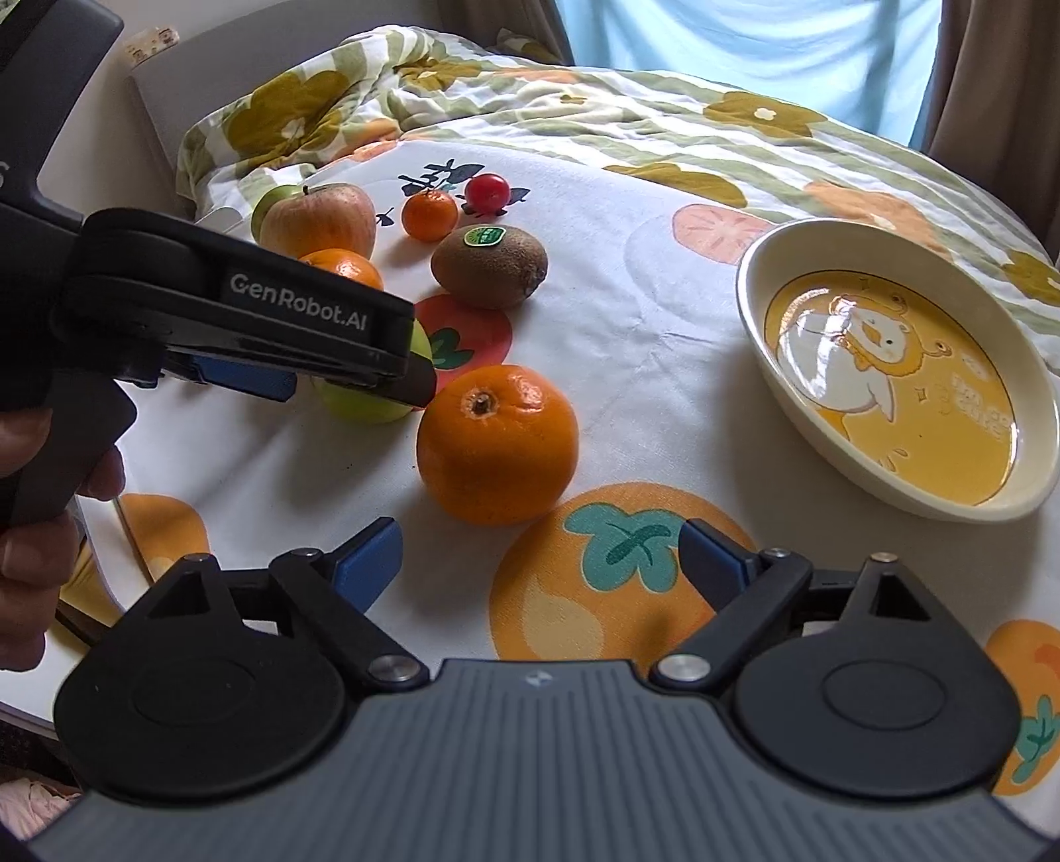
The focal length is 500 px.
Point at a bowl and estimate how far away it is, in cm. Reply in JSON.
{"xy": [888, 357], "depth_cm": 20.5}
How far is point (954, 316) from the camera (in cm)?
21.5
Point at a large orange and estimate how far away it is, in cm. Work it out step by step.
Position in the image: (498, 435)
Edges: (417, 445), (578, 445)
Size in the image = 578 - 417 = 161 px
Physical size: about 5.4 cm
Depth = focal length * physical size / size in the image = 500 * 5.4 / 161 = 16.8 cm
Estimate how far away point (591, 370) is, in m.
0.222
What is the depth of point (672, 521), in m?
0.173
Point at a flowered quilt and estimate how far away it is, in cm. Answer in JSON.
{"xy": [774, 160], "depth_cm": 74.2}
